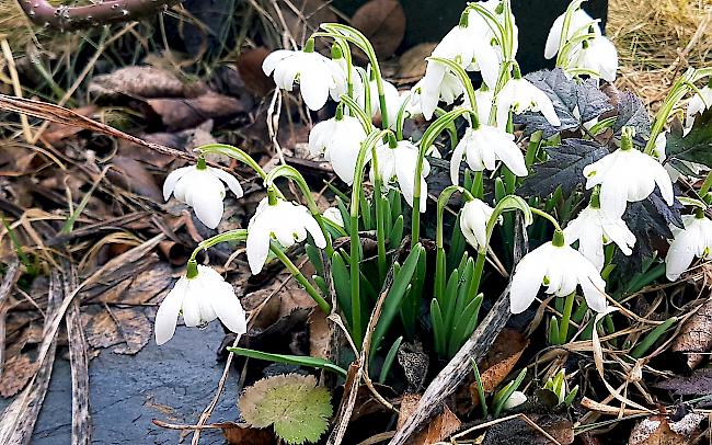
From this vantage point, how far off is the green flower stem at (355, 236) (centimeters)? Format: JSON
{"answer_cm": 40.9}
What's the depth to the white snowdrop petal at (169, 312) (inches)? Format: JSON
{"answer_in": 15.2}
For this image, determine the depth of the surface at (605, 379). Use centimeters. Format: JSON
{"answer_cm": 43.1}
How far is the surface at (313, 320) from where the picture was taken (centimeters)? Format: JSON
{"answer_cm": 45.3}
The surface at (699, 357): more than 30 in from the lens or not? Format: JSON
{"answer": false}
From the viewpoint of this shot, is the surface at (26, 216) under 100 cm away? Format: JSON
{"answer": true}
